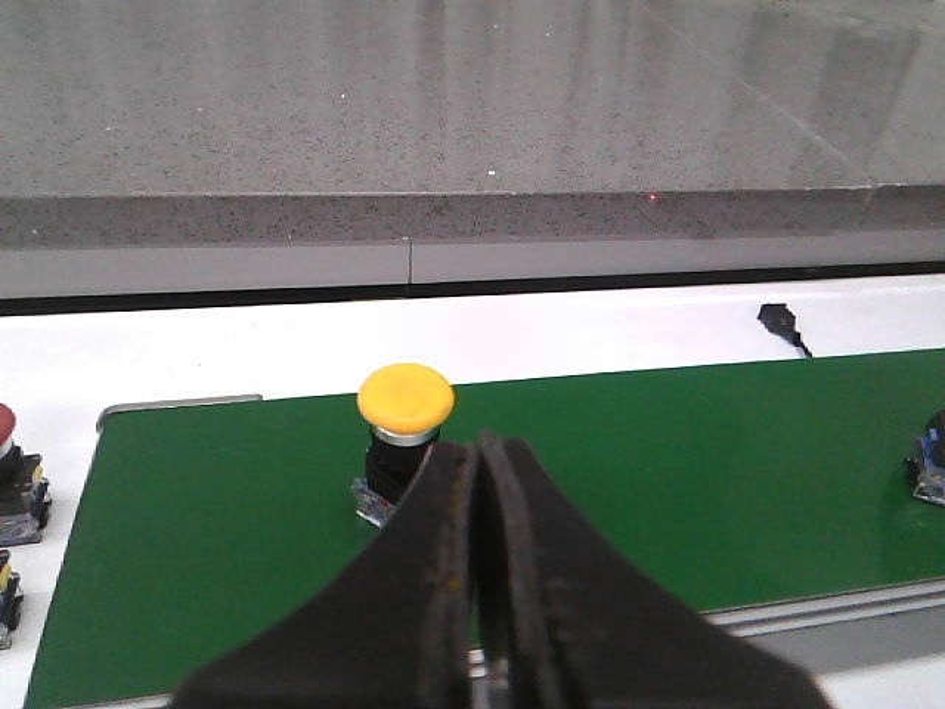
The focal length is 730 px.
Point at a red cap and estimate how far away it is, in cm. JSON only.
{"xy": [8, 420], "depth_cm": 35.7}
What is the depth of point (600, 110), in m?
0.69
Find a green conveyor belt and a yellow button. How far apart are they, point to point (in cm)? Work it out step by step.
Green conveyor belt: pixel (746, 480), depth ≈ 36.9 cm
Yellow button: pixel (405, 399), depth ≈ 29.6 cm
Difference in the image plane ≈ 17.2 cm
Depth difference = 36.9 - 29.6 = 7.3 cm
Distance = √(difference in the image plane² + depth difference²) = √(17.2² + 7.3²) = 18.7 cm
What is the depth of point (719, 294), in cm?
62.2
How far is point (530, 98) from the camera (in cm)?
70.3
